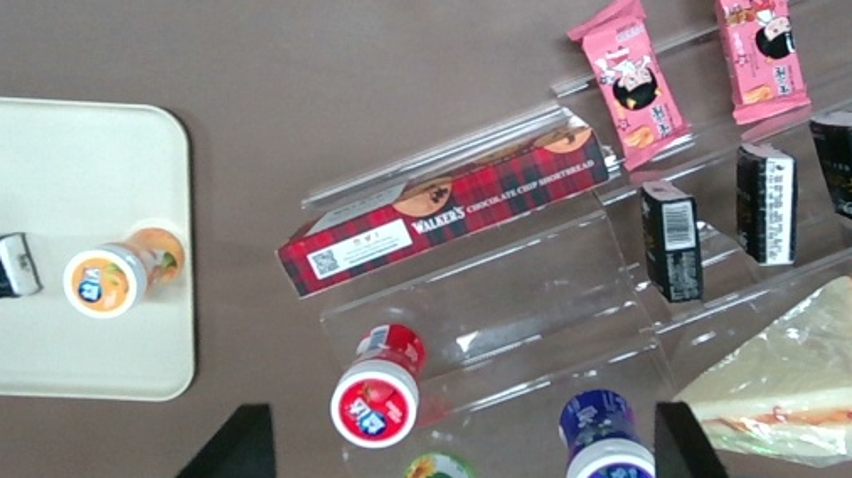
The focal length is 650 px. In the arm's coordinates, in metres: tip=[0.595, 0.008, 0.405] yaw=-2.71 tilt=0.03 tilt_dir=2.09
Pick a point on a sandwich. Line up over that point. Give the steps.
Sandwich: at (804, 394)
Where the gripper would land: (497, 193)
Offset right in the image ~ 0.169 m
Offset up in the image ~ -0.097 m
Image right, in the arm's axes = (cos(yaw), sin(yaw)) = (cos(-2.71), sin(-2.71)) = (-0.908, -0.418)
Image up, in the arm's axes = (-sin(yaw), cos(yaw)) = (0.418, -0.908)
Move = offset right * image right + offset up * image up = 0.169 * (-0.908, -0.418) + (-0.097) * (0.418, -0.908) = (-0.194, 0.017) m
New position = tip + move = (0.595, 0.008) + (-0.194, 0.017) = (0.401, 0.025) m
Length of the move = sqrt((-0.194)**2 + 0.017**2) = 0.195 m
Lined up already (within 0.02 m)? 0.195 >= 0.02, so no
